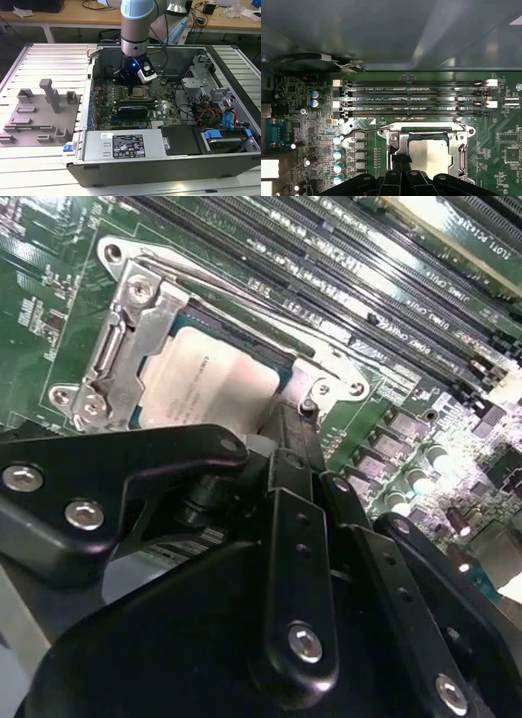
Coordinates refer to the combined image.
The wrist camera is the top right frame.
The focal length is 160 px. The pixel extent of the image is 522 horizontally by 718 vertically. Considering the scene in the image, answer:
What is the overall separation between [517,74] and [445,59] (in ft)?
0.325

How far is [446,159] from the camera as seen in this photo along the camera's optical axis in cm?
16.3

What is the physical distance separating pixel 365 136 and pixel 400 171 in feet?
0.180

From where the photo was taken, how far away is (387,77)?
0.169 m

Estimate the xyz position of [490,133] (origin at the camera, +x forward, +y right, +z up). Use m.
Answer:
(0.170, 0.106, -0.036)

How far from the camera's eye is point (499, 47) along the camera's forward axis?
9.8 cm

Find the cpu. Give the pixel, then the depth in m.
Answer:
[427,153], 0.163 m

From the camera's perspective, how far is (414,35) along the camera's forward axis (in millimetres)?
85

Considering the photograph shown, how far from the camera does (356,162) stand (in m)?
0.164

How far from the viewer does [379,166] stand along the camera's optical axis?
6.72 inches

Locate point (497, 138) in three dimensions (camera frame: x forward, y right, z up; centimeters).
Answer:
(17.0, 11.3, -4.1)

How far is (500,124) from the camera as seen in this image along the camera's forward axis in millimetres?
170

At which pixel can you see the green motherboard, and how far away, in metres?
(318, 122), 0.171 metres

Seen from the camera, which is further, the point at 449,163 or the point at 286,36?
the point at 449,163

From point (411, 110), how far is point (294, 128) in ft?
0.413

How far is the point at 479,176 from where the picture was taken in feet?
0.561

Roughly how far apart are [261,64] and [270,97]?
0.186 ft

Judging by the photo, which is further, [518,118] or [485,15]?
[518,118]

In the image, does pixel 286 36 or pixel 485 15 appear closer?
pixel 485 15
